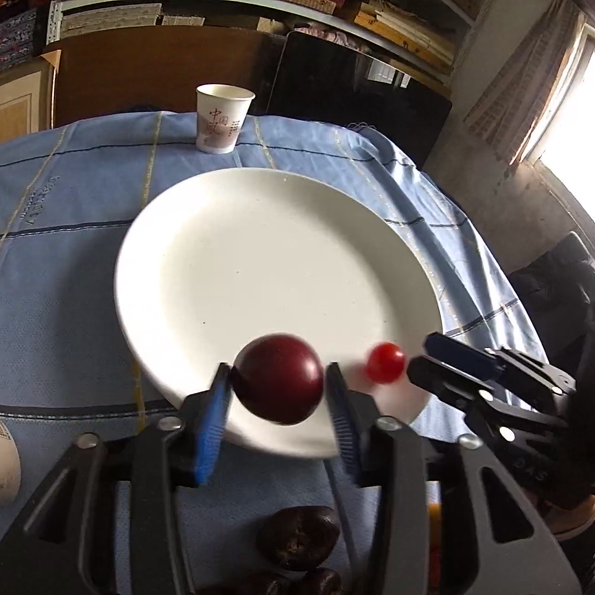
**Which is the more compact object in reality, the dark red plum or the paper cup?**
the dark red plum

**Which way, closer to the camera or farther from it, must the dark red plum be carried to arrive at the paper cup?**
farther

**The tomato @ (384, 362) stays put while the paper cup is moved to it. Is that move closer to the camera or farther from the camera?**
closer

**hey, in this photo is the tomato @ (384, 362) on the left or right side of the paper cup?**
right

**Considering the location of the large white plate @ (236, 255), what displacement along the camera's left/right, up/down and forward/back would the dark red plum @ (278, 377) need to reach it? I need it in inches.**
left by 1.3 inches / up by 2.6 inches / forward by 4.8 inches

